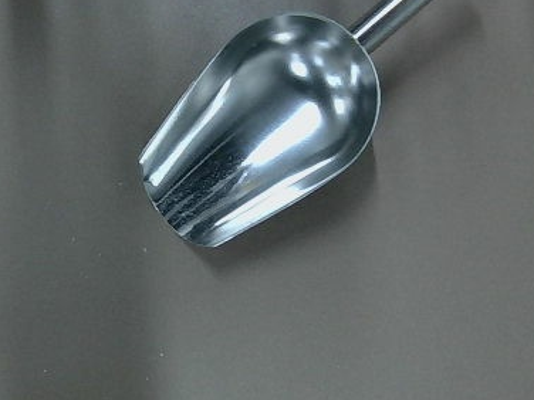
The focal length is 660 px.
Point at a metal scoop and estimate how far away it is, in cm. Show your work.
Pixel: (279, 114)
Endpoints: (275, 17), (376, 118)
Apparent span = √((376 − 275)² + (118 − 17)²) = 143 px
Actual span ≈ 7.8 cm
Depth = focal length × actual span / apparent span = 660 × 7.8 / 143 = 36.0 cm
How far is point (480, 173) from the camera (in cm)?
38.7
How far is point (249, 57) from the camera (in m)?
0.365
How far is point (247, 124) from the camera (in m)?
0.367
